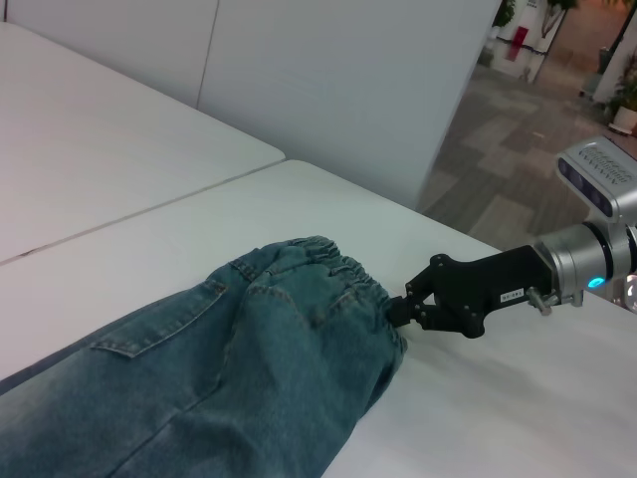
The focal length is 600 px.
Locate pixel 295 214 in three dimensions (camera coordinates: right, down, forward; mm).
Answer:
(-21, -34, 733)

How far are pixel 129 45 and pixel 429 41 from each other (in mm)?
507

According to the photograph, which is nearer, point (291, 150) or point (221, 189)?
point (221, 189)

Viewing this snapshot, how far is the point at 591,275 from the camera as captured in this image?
0.50m

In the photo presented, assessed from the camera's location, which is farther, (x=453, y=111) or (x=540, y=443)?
(x=453, y=111)

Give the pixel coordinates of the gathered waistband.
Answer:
(328, 263)

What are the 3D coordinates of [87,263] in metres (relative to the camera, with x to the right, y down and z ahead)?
(-0.193, 0.018, 0.523)

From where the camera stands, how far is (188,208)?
66.8 cm

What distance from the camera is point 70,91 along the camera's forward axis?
0.89 meters

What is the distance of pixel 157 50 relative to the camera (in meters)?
1.00

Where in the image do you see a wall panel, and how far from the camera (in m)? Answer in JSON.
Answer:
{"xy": [328, 90], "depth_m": 0.908}

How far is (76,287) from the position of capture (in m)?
0.49

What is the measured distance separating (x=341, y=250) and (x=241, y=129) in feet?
1.29

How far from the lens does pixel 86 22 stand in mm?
1044

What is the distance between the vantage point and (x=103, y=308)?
477 millimetres

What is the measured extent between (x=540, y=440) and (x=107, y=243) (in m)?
0.41

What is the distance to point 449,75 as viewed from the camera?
32.73 inches

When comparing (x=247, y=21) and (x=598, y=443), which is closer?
(x=598, y=443)

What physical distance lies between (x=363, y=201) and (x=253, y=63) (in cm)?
29.7
